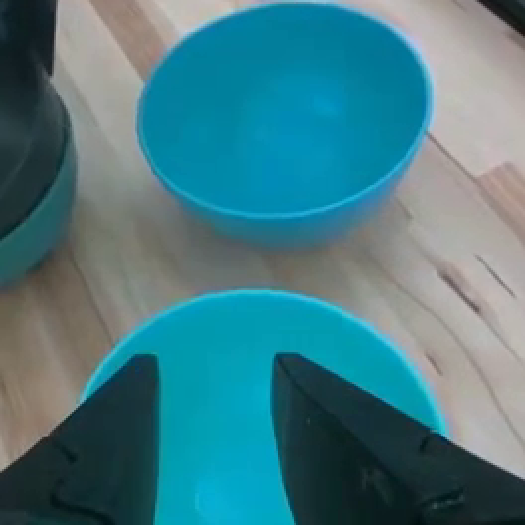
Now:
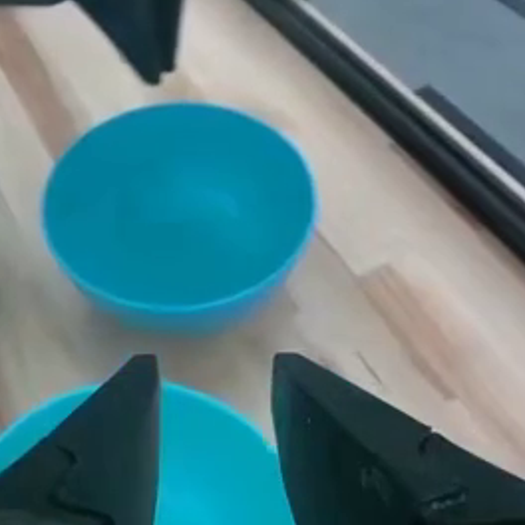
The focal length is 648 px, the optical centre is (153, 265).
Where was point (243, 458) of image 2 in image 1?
[362, 362]
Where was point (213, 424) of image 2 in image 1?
[328, 329]
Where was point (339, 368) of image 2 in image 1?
[458, 273]
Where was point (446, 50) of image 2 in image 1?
out of view
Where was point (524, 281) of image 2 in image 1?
out of view
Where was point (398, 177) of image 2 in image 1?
[519, 67]
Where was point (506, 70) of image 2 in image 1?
out of view
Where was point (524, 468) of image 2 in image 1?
out of view
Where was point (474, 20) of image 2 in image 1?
out of view
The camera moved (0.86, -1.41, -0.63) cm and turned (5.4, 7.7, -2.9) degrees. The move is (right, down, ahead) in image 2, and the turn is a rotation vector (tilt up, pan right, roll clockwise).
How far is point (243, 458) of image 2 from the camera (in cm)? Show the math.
Match in image 1: (362, 362)
Lens distortion: small
Without the rotation = (362, 362) rotated by (-5.4, -7.7, 2.9) degrees = (266, 430)
Shift in y = 430 − 458 = -28 px
Pixels from centre = 430 − 265 = 165 px
Depth = (focal length × move down − pixels from centre × move ahead) / shift = (648 × (-1.41) − 165 × (-0.63)) / (-28) = (-913.68 − (-103.95)) / (-28) = -809.73 / (-28) = 28.9 cm
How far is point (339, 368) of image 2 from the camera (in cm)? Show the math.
Match in image 1: (458, 273)
Lens distortion: small
Without the rotation = (458, 273) rotated by (-5.4, -7.7, 2.9) degrees = (357, 345)
Shift in y = 345 − 368 = -23 px
Pixels from centre = 345 − 265 = 80 px
Depth = (focal length × move down − pixels from centre × move ahead) / shift = (648 × (-1.41) − 80 × (-0.63)) / (-23) = (-913.68 − (-50.4)) / (-23) = -863.28 / (-23) = 37.5 cm
